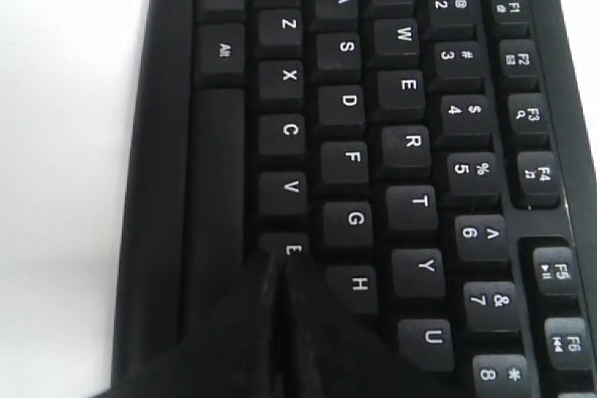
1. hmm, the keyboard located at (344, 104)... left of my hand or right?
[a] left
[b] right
[b]
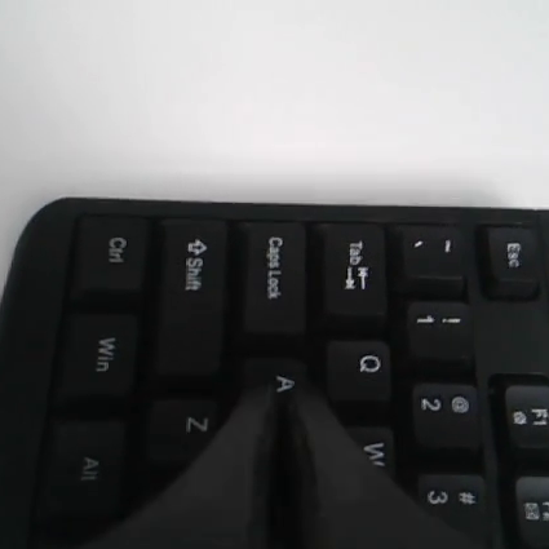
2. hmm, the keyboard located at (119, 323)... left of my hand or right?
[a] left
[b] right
[a]
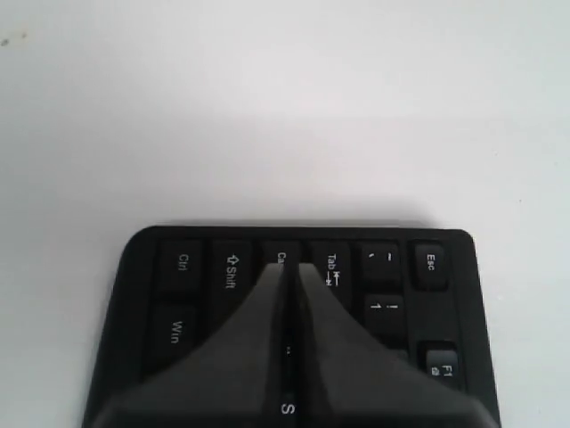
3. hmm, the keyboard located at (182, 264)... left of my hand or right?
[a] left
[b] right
[a]
